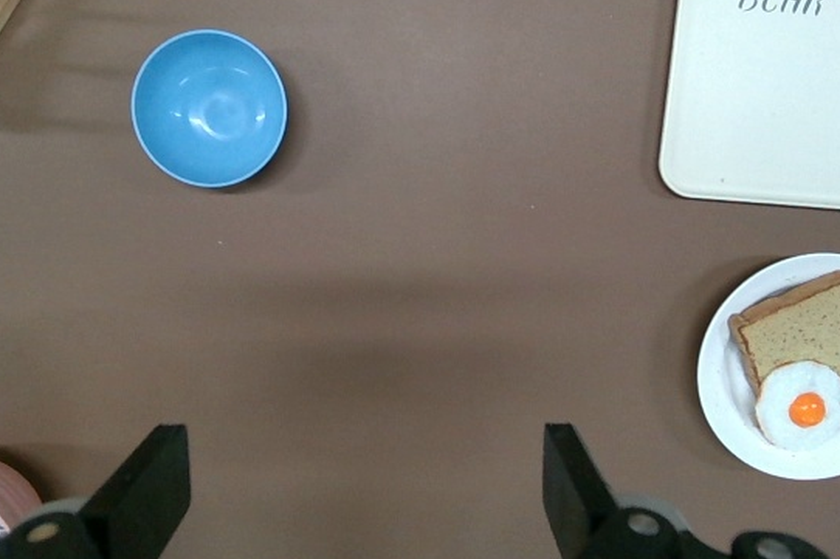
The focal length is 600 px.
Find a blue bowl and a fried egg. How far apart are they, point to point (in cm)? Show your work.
Blue bowl: pixel (210, 102), depth ≈ 56.3 cm
Fried egg: pixel (802, 404), depth ≈ 55.6 cm
Difference in the image plane ≈ 62.2 cm
Depth difference = 56.3 - 55.6 = 0.7 cm
Total distance = sqrt(difference in the image plane^2 + depth difference^2) = sqrt(62.2^2 + 0.7^2) = 62.2 cm
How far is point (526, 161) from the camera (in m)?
0.575
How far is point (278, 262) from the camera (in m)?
0.586
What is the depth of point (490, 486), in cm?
60.5
